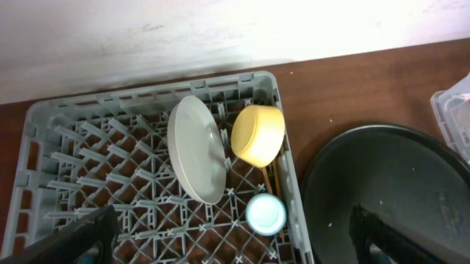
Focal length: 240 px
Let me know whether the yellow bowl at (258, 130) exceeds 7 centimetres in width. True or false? True.
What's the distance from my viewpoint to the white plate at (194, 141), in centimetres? ~42.9 centimetres.
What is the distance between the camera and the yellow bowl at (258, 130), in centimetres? ~39.5 centimetres.
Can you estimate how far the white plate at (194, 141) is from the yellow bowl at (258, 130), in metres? ~0.118 metres.
